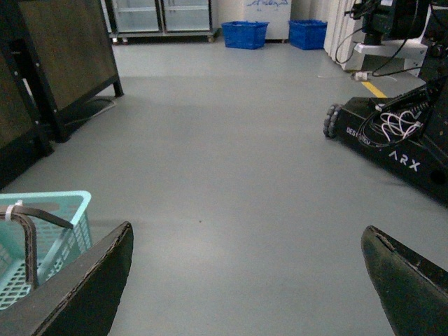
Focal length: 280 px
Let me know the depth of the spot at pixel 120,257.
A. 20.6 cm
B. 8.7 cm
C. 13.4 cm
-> B
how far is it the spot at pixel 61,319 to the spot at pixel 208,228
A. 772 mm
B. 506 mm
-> A
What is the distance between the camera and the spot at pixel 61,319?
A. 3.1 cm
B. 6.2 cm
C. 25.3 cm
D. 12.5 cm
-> B
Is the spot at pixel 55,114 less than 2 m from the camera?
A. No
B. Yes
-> B
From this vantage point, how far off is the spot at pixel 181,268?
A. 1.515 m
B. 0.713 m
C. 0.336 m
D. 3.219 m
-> B
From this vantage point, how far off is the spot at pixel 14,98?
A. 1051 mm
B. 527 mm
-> A
